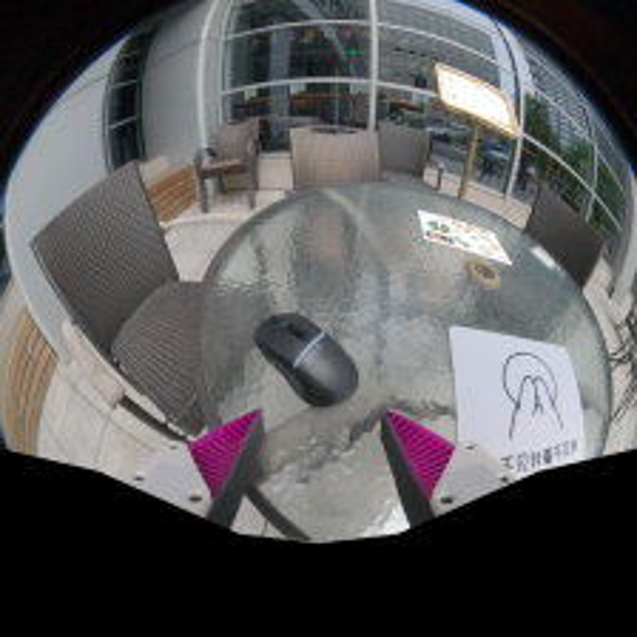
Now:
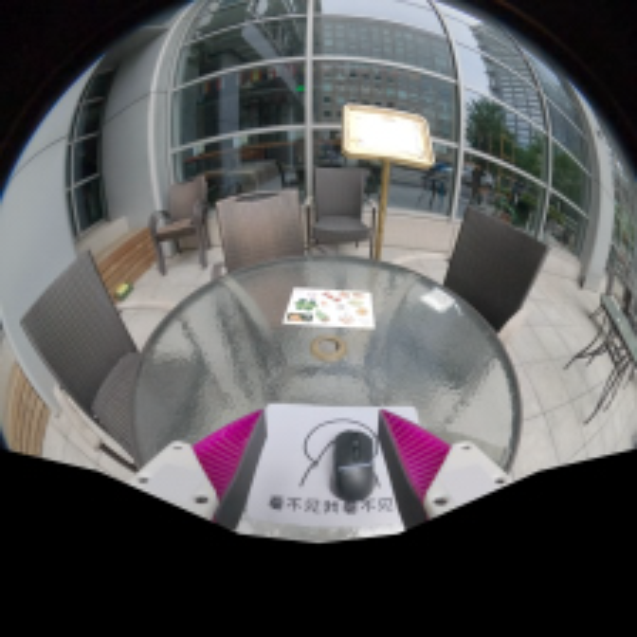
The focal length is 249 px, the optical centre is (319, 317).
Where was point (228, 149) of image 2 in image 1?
[280, 97]
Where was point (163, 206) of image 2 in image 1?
[210, 144]
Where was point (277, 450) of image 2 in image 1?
[478, 390]
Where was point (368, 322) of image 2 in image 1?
[505, 259]
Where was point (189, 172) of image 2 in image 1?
[237, 115]
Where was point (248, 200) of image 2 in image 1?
[325, 133]
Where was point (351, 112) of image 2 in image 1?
[443, 72]
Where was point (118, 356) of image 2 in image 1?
[153, 286]
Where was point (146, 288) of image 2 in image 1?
[185, 226]
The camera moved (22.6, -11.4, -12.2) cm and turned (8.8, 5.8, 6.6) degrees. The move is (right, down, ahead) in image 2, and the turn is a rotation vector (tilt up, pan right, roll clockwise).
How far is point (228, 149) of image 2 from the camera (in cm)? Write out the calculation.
In image 1: (280, 97)
Lens distortion: too large to triangulate
Estimated depth ≈ 240.8 cm
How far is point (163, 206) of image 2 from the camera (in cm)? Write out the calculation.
In image 1: (210, 144)
Lens distortion: too large to triangulate
Estimated depth ≈ 241.5 cm
